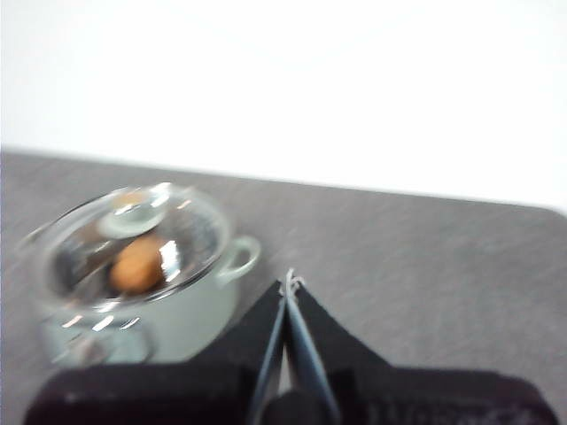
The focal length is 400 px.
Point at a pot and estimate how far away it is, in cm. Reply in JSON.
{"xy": [104, 313], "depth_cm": 42.2}
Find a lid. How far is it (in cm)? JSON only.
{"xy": [120, 248], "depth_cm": 58.9}
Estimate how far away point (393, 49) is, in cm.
72.1
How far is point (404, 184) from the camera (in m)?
0.87
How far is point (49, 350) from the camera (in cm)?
52.4
